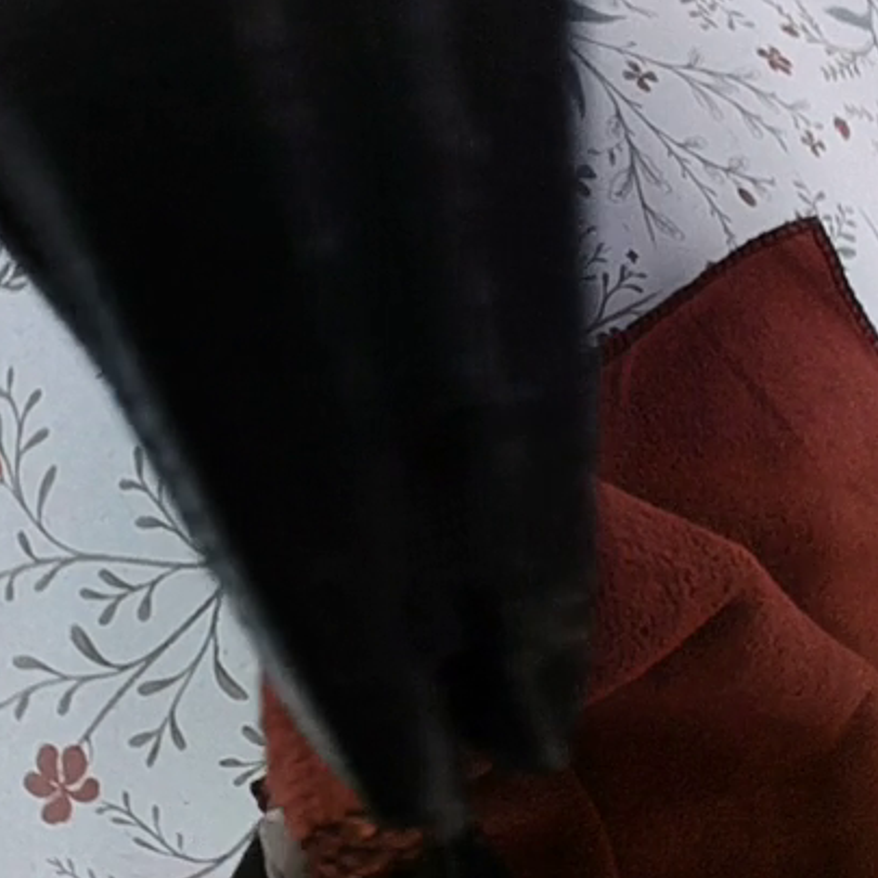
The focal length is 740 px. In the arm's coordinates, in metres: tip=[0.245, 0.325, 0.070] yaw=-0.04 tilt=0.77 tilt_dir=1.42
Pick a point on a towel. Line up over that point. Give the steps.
Towel: pixel (779, 790)
Spot straight below the gripper: (335, 765)
Gap right in the picture ~ 0.110 m
Gap up in the picture ~ -0.019 m
Picture right, in the arm's axes = (cos(yaw), sin(yaw)) = (cos(-0.04), sin(-0.04)) = (0.999, -0.040)
Picture up, in the arm's axes = (-sin(yaw), cos(yaw)) = (0.040, 0.999)
Move = gap right * picture right + gap up * picture up = 0.110 * (0.999, -0.040) + (-0.019) * (0.040, 0.999) = (0.109, -0.023) m
New position = tip + move = (0.245, 0.325) + (0.109, -0.023) = (0.354, 0.302) m
Distance to move = sqrt(0.109**2 + (-0.023)**2) = 0.111 m
Lined up before the move (within 0.02 m)? 0.111 >= 0.02, so no
